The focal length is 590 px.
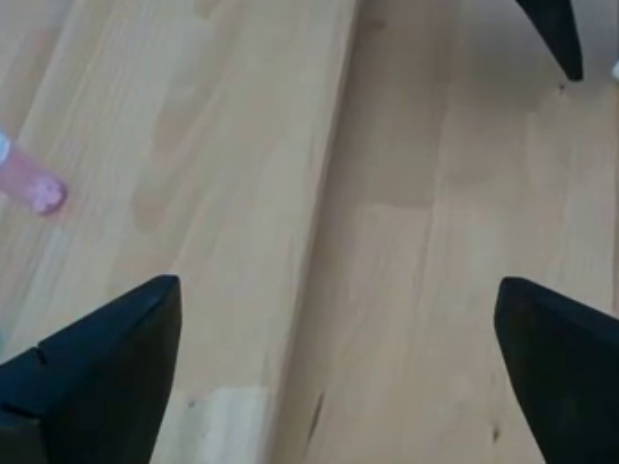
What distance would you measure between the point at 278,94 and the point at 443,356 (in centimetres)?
16.7

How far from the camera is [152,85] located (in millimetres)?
347

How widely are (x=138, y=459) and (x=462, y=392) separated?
23.8 centimetres

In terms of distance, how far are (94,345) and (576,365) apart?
0.066 meters

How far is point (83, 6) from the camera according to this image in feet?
1.251

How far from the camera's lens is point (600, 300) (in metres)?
0.301

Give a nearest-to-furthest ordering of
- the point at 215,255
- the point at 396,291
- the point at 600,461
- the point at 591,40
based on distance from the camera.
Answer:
1. the point at 600,461
2. the point at 215,255
3. the point at 396,291
4. the point at 591,40

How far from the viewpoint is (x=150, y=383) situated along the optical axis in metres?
0.090

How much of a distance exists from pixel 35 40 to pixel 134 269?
9.90 inches

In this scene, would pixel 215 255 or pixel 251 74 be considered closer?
pixel 215 255

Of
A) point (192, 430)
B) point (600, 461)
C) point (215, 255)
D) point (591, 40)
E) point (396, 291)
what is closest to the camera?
point (600, 461)

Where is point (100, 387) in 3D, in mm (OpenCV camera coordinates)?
(-26, 19, 71)

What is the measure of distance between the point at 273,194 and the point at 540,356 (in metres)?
0.224

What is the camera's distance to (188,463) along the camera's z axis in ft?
0.871

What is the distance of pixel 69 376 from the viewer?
2.63 inches

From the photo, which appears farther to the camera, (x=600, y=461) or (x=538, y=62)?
(x=538, y=62)

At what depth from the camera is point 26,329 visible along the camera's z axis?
1.003 feet

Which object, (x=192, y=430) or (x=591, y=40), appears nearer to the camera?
(x=192, y=430)

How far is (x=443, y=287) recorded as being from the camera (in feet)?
1.041

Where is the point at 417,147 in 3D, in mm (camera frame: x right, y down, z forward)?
(64, -51, 349)

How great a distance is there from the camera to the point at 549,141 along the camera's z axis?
0.335 meters

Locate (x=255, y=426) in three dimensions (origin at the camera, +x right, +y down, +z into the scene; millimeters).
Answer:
(-25, 88, 266)

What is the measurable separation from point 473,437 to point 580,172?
154 mm
